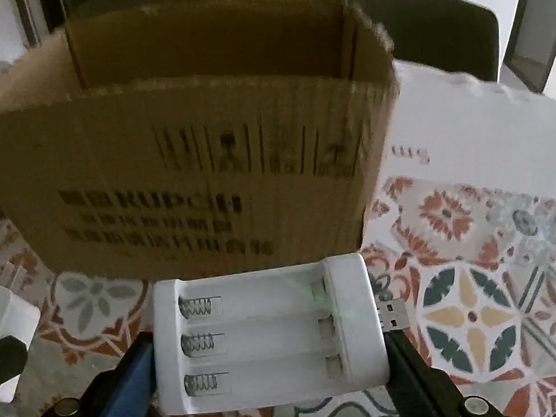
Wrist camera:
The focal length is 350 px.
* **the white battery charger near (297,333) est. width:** 45 mm
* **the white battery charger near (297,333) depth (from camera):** 108 mm
